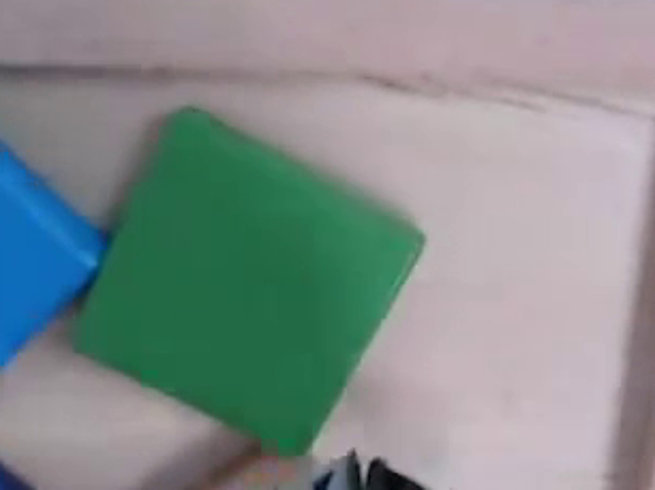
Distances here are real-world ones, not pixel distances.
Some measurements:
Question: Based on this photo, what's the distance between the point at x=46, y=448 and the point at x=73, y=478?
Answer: Around 0.006 metres, point to point.

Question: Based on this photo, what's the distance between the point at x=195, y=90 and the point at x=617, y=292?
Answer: Around 0.062 metres, point to point.

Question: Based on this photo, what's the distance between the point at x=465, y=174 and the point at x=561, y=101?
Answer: Around 0.015 metres, point to point.

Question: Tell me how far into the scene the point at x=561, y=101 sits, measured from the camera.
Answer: 0.124 metres from the camera.

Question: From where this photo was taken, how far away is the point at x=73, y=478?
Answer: Somewhere near 0.146 metres.

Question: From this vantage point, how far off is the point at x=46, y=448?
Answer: About 0.145 metres.

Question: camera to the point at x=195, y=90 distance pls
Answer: It's 0.127 metres away.

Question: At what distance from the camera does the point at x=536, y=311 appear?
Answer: About 0.131 metres.

